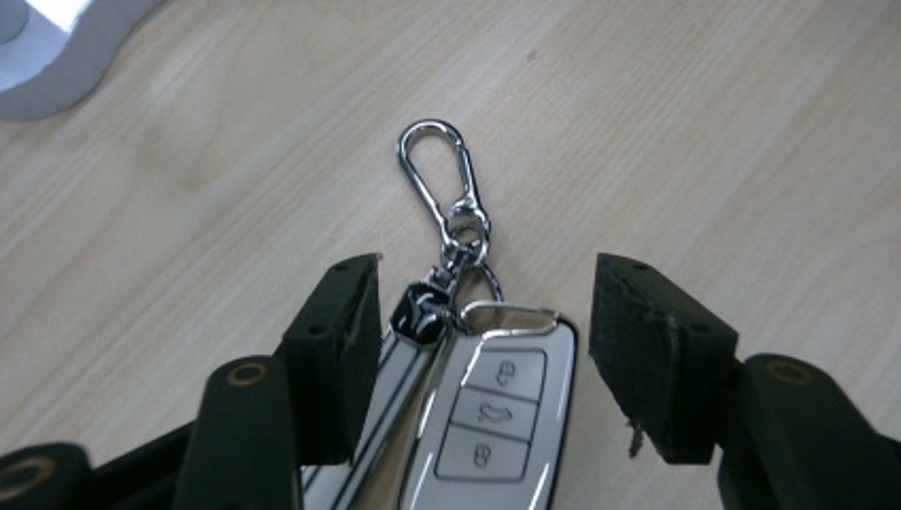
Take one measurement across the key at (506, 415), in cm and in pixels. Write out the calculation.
Physical size ≈ 3.7 cm
Opposite edges: (426, 398), (563, 428)
Apparent size = √((563 − 426)² + (428 − 398)²) = 140 px
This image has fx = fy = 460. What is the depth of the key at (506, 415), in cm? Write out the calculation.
Distance = focal length × physical size ÷ apparent size = 460 × 3.7 ÷ 140 = 12.2 cm
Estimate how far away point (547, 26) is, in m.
0.161
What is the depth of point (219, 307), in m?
0.143
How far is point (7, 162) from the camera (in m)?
0.153
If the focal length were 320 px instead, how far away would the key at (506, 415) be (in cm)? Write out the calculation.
Distance = focal length × physical size ÷ apparent size = 320 × 3.7 ÷ 140 = 8.5 cm
